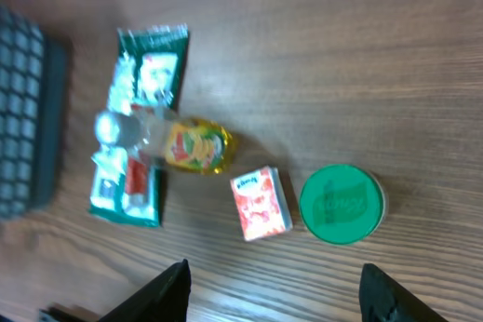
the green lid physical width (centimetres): 6.4
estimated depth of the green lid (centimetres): 24.1
